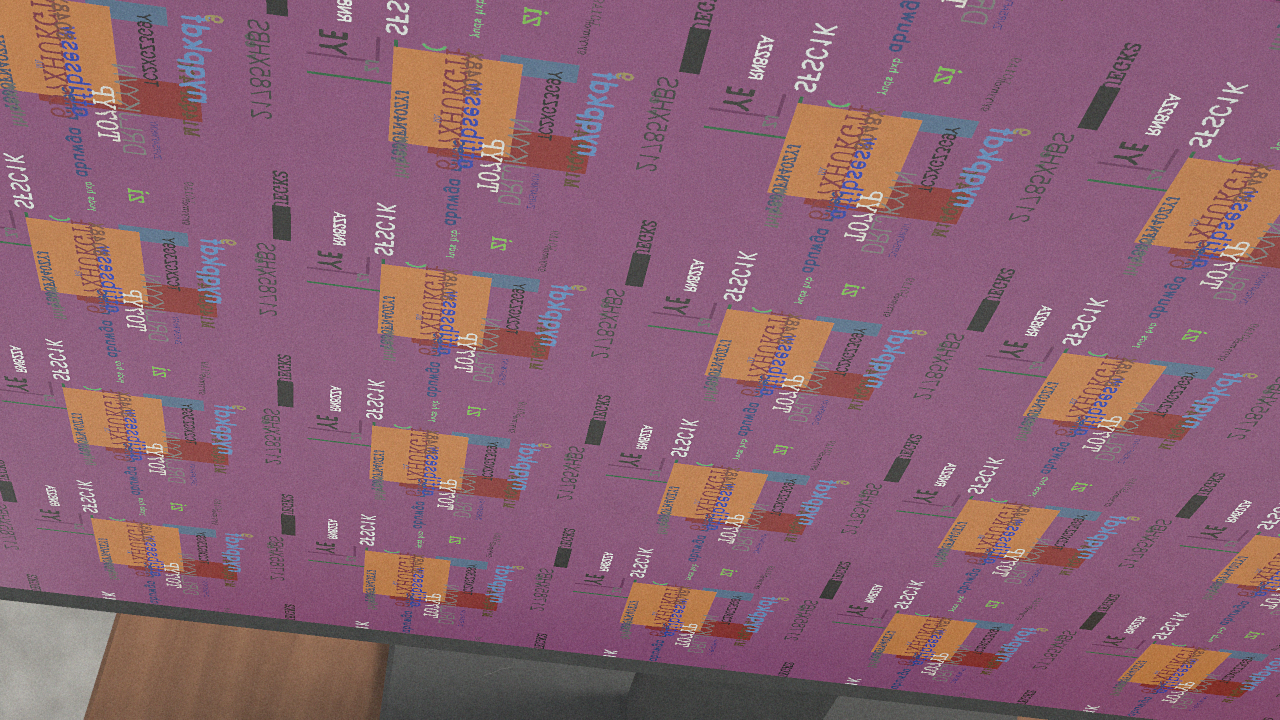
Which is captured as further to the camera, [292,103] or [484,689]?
[484,689]

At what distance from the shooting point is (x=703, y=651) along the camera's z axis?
574 millimetres

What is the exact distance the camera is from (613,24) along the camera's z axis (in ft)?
1.116

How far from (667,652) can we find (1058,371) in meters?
0.186

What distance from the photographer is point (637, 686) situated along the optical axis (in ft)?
2.214

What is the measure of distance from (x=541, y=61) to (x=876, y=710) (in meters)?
0.413

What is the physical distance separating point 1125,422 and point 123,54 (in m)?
0.224

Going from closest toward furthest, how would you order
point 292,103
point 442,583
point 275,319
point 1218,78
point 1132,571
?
point 1218,78 → point 292,103 → point 275,319 → point 1132,571 → point 442,583

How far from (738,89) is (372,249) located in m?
0.090

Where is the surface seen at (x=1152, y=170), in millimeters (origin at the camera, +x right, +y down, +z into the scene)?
(91, -34, 365)

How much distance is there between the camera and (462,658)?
0.700 m

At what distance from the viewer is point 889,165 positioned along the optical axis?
369mm

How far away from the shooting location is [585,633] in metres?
0.568

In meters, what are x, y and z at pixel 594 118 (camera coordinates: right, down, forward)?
(-0.008, -0.043, 0.363)

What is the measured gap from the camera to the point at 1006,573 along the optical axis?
516 mm

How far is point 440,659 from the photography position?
0.699m

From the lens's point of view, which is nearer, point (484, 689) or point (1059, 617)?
point (1059, 617)

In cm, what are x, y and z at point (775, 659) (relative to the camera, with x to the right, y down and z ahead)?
(3.8, 8.4, 57.5)

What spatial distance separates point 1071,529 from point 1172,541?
2.5 cm

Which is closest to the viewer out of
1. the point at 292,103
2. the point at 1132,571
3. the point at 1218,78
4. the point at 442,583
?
the point at 1218,78

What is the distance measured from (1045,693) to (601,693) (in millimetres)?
175

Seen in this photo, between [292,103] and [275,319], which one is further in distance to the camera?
[275,319]

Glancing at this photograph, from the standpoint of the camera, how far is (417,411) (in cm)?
46.2
